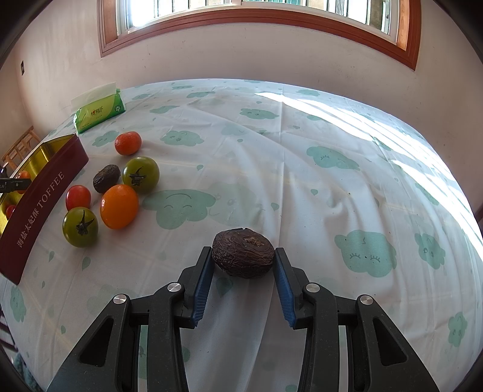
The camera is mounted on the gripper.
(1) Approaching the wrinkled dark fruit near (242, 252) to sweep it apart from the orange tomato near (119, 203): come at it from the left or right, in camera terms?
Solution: Left
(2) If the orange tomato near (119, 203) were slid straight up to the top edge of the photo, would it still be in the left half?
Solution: Yes
